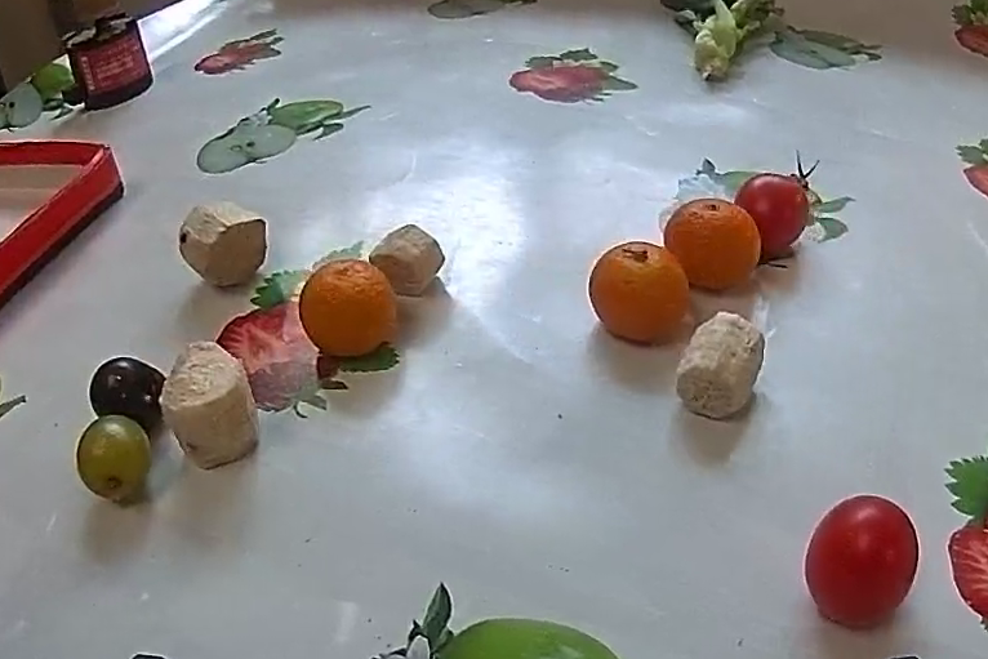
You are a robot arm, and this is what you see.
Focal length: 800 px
**If you were moving the red tomato seen at (858, 560) instead, would you move it left or right, as the camera sees it, to put it dead centre?
1. left
2. right**
1. left

**Sweeping your eyes across this photo in one direction, from which side, right or left, should you start so that the red tomato seen at (858, 560) is seen before the small orange fruit seen at (635, 281)?
1. left
2. right**
2. right

**Suppose the photo is turned upside down. Does the small orange fruit seen at (635, 281) end up nearer the top than the red tomato seen at (858, 560)?
1. no
2. yes**
1. no

